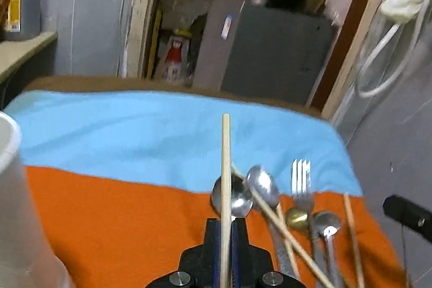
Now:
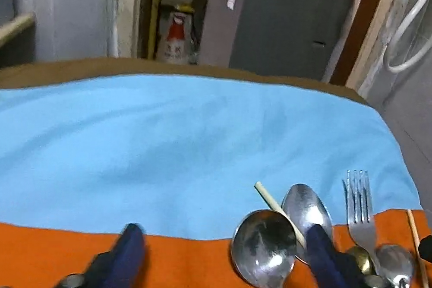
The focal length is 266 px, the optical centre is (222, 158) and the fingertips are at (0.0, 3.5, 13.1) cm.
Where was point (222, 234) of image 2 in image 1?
[206, 190]
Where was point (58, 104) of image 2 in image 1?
[98, 105]
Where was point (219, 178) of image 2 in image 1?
[206, 158]
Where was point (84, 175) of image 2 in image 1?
[121, 150]
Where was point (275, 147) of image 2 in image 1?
[245, 143]
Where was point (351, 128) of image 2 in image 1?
[306, 135]
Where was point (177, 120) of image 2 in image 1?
[181, 122]
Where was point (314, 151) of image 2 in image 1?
[273, 147]
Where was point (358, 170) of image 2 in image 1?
[302, 160]
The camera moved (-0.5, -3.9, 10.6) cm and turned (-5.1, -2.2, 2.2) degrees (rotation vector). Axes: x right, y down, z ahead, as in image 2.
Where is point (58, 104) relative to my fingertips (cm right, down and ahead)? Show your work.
In image 1: (98, 105)
Lens distortion: too large to triangulate
Depth by eye ≈ 18.2 cm
Right of the camera ≈ -13.3 cm
Down from the camera ≈ -4.4 cm
Offset = (right, down, depth) − fingertips = (-13.3, -4.4, 18.2) − (0.0, 3.5, 13.1) = (-13.3, -7.9, 5.1) cm
Would the fingertips close on that exact spot? no
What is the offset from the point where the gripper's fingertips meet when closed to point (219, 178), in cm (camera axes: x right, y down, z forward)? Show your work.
In image 1: (206, 158)
Lens distortion: small
With the camera's turn undone = (206, 158) rotated by (5.1, 2.2, -2.2) degrees = (216, 135)
Shift in y = 135 − 178 = -43 px
Pixels from centre = 135 − 158 = -23 px
Depth = (focal length × move down − pixels from centre × move ahead) / shift = (266 × (-3.9) − (-23) × 10.6) / (-43) = (-1037.4 − (-243.8)) / (-43) = -793.6 / (-43) = 18.5 cm
Right of the camera = (x − centre x) × depth / focal length = (219 − 222) × 18.5 / 266 = -0.2 cm
Down from the camera = (y − centre y) × depth / focal length = (178 − 158) × 18.5 / 266 = 1.4 cm
Offset = (right, down, depth) − fingertips = (-0.2, 1.4, 18.5) − (0.0, 3.5, 13.1) = (-0.2, -2.1, 5.4) cm
Would the fingertips close on that exact spot? no
